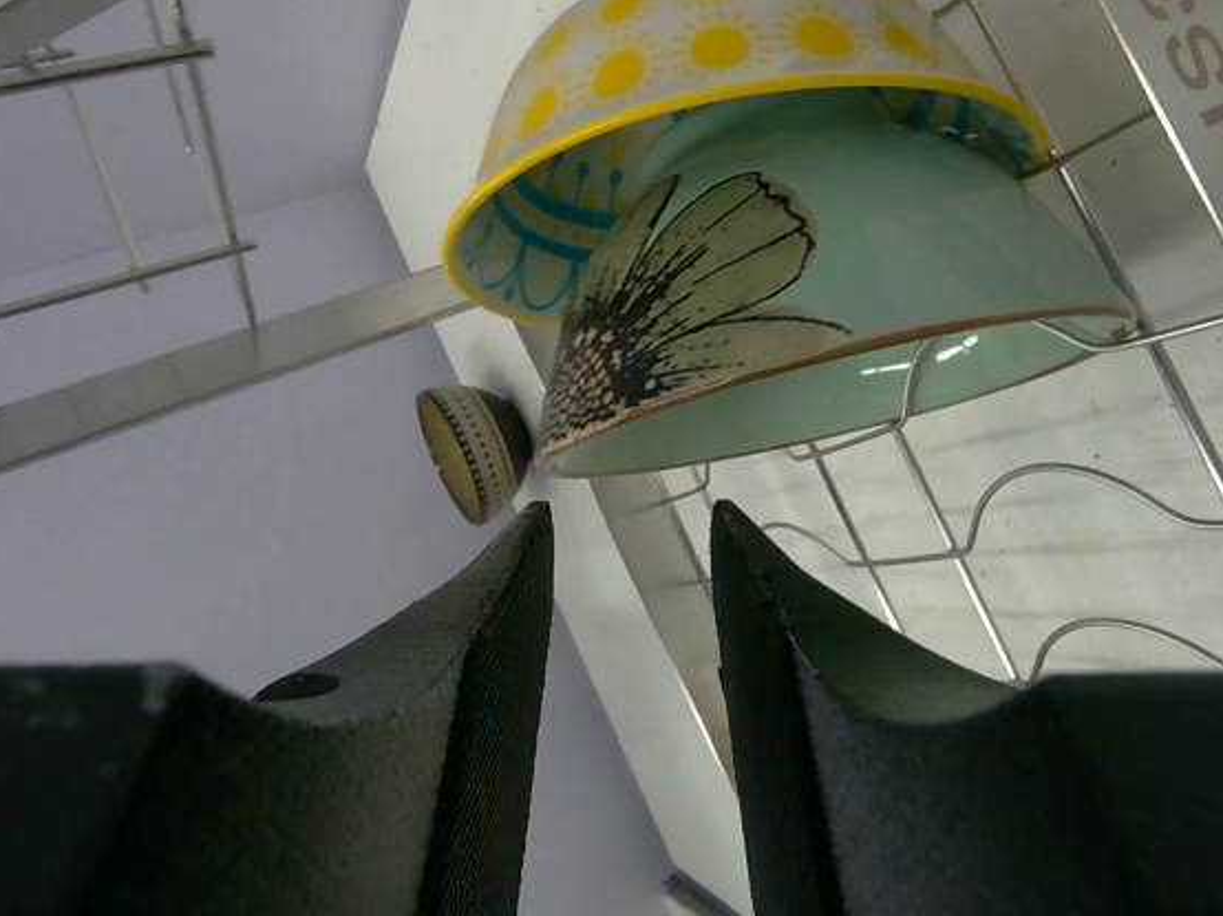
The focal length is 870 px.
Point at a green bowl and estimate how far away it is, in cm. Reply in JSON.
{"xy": [868, 296], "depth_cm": 12.6}
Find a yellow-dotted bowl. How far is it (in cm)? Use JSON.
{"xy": [736, 32], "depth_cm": 13.3}
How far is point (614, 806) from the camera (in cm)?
80.7
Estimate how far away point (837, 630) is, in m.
0.09
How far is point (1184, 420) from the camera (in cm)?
21.5
